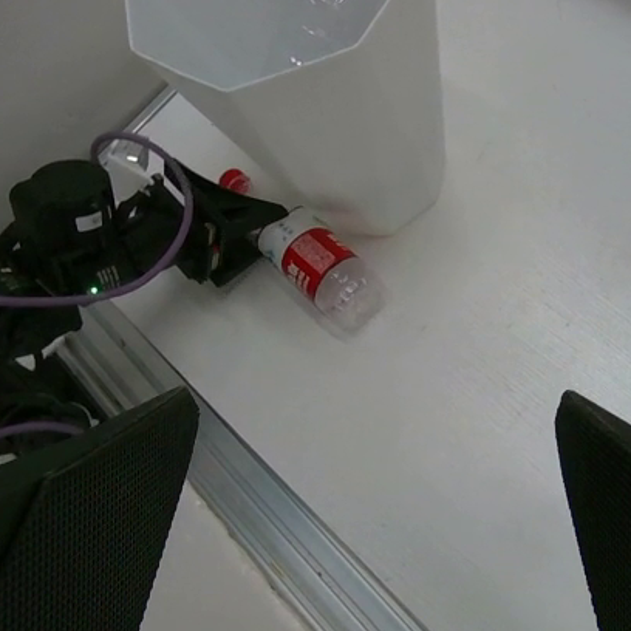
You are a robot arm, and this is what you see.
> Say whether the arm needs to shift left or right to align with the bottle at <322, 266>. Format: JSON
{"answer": "left"}
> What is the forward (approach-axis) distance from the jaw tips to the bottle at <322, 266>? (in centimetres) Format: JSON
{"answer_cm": 32.8}
